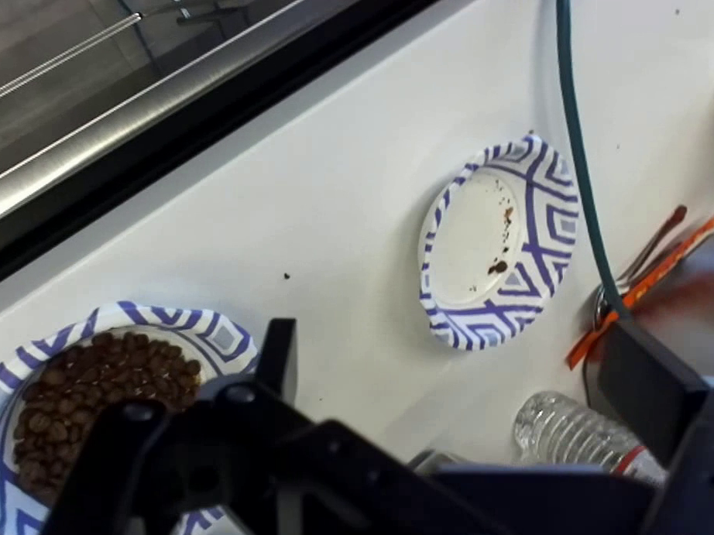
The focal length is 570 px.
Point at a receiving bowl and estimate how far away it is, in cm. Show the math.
Position in the image: (469, 240)
Edges: (430, 330), (563, 157)
Apparent size = √((563 − 430)² + (330 − 157)²) = 218 px
Actual size ≈ 14.5 cm
Depth = focal length × actual size ÷ apparent size = 570 × 14.5 ÷ 218 = 37.9 cm
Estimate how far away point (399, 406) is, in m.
0.42
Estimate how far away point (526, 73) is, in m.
0.39
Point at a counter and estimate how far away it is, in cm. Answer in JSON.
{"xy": [344, 200], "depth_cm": 34.2}
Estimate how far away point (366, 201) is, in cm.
35.0
